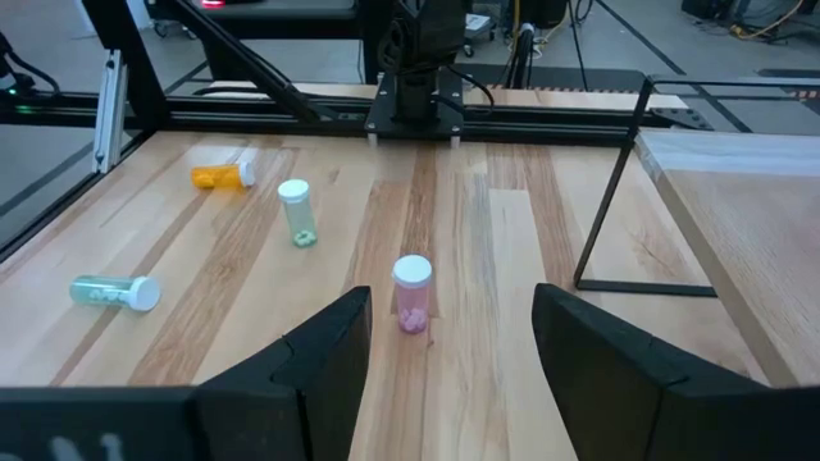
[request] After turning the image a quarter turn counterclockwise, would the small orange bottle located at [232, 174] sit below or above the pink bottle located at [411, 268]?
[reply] below
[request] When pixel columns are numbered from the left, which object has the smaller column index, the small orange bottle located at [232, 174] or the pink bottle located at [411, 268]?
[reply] the small orange bottle
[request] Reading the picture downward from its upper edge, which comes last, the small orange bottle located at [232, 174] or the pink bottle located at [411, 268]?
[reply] the pink bottle
